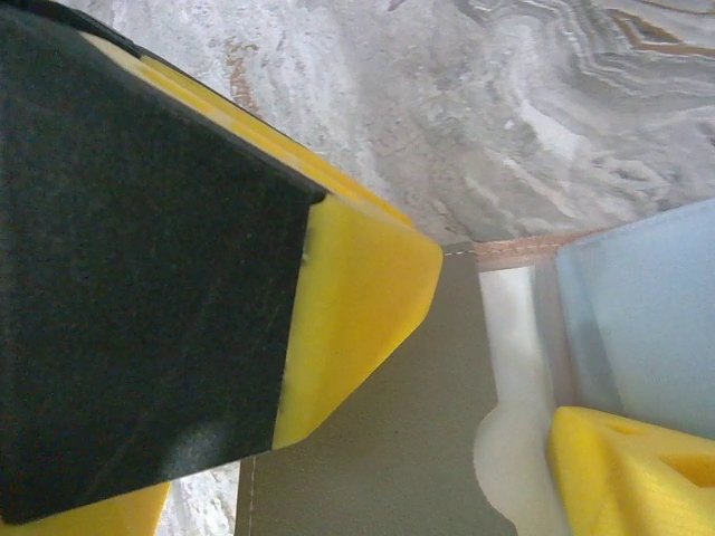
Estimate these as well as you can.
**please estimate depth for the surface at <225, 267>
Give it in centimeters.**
Its depth is about 5cm.

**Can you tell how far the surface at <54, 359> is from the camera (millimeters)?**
Looks like 47mm.

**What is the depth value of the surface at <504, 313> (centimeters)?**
It's 11cm away.

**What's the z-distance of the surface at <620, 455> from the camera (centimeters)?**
I'd estimate 7cm.

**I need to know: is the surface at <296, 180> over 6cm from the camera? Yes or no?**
No

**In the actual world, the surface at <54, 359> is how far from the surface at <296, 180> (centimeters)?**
They're about 3cm apart.

